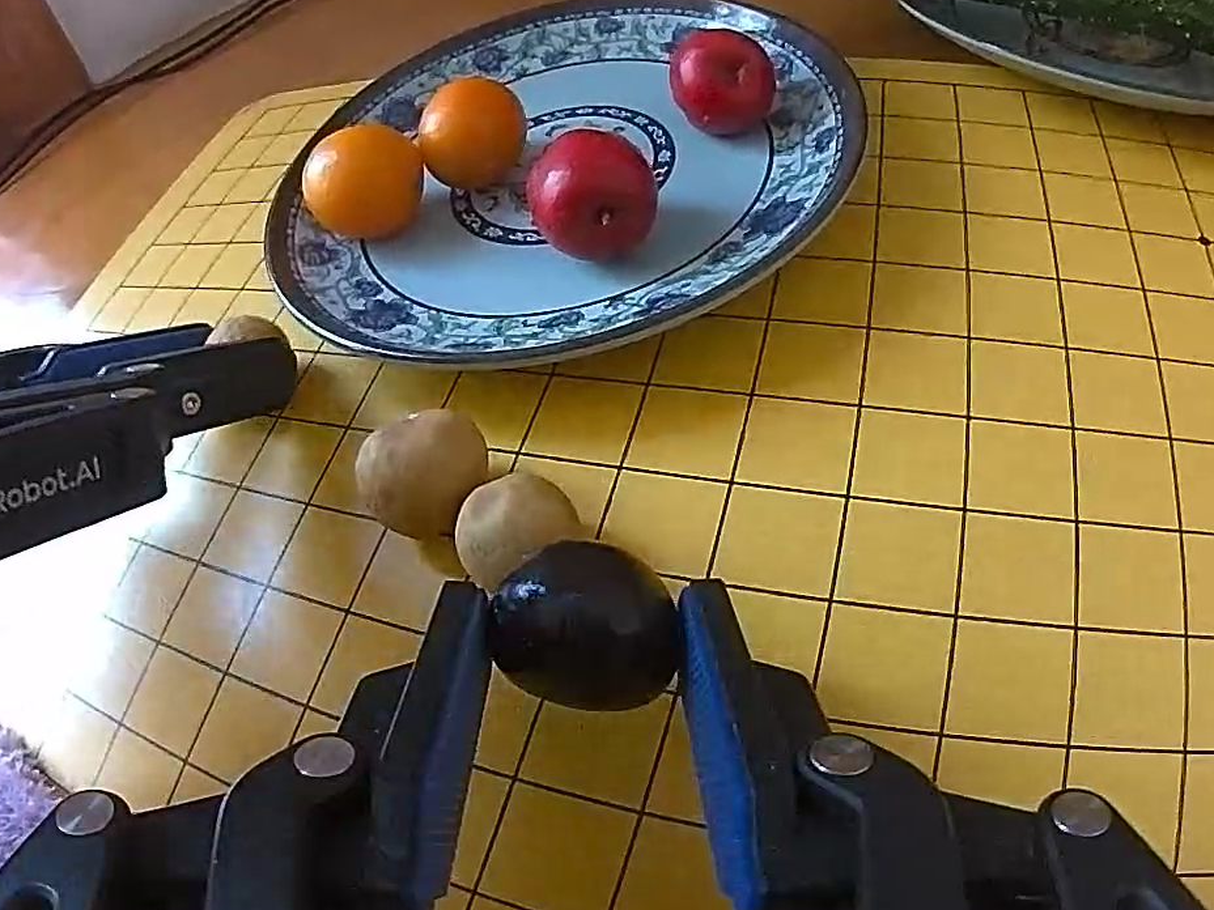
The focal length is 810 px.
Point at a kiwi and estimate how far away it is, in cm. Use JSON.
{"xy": [415, 471], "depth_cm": 14.9}
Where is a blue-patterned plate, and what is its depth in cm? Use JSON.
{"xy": [466, 289], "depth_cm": 20.4}
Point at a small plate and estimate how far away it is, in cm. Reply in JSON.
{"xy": [1134, 64], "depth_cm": 20.9}
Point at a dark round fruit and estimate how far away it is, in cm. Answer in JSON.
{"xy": [582, 625], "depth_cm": 10.8}
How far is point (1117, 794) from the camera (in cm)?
10.1
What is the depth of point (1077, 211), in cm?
18.2
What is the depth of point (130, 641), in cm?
16.4
